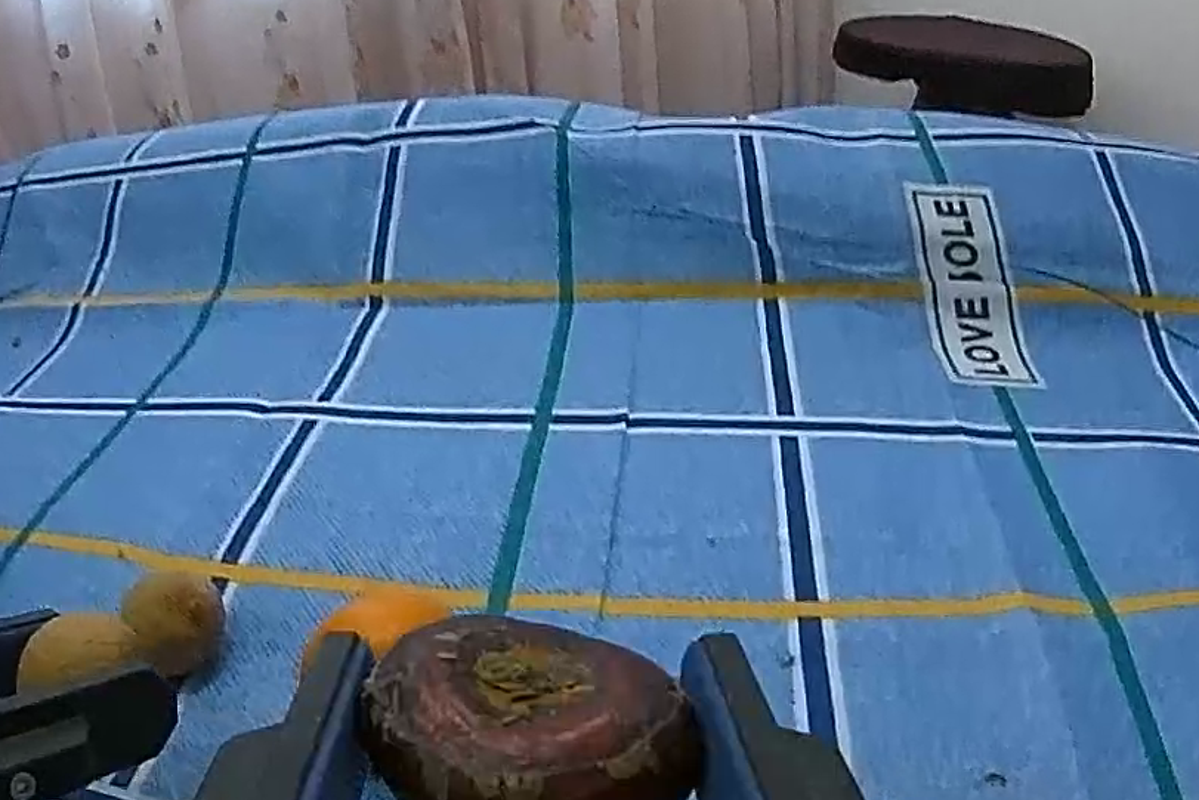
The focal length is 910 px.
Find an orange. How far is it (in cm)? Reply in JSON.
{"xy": [380, 609], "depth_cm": 18.5}
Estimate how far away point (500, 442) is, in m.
0.28
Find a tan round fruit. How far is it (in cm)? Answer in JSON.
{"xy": [71, 648], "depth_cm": 15.2}
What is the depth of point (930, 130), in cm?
33.8
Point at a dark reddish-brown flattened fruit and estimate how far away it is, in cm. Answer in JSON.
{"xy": [531, 735], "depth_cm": 9.9}
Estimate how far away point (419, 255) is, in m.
0.36
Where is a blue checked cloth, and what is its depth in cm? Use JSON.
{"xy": [958, 530], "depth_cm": 22.1}
